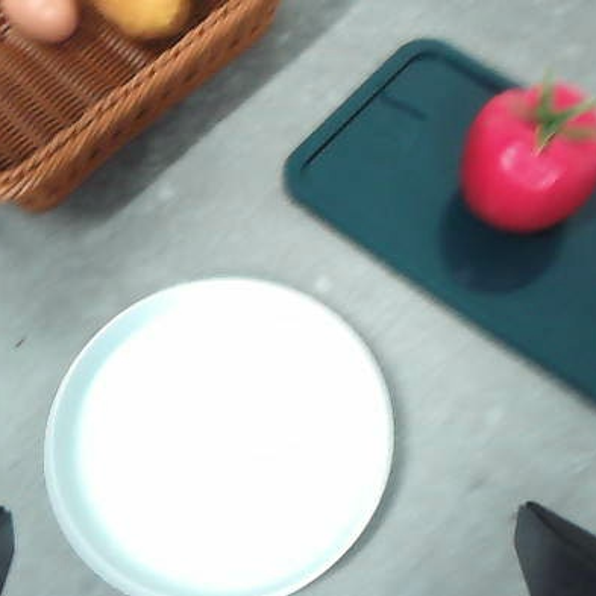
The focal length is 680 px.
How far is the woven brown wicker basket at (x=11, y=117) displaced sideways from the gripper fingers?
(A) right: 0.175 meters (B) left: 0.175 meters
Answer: B
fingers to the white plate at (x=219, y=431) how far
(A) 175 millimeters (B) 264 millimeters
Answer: B
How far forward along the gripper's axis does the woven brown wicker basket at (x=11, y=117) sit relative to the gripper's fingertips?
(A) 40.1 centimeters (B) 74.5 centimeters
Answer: A
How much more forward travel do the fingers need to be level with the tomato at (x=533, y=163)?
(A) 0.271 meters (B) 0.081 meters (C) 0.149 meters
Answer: A
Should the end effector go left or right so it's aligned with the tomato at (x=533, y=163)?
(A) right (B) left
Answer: A
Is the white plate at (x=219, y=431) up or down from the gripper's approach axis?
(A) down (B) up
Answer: A
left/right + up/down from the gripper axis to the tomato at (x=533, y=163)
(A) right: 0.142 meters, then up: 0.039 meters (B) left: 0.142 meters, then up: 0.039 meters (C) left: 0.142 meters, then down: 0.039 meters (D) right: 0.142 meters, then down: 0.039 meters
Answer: A
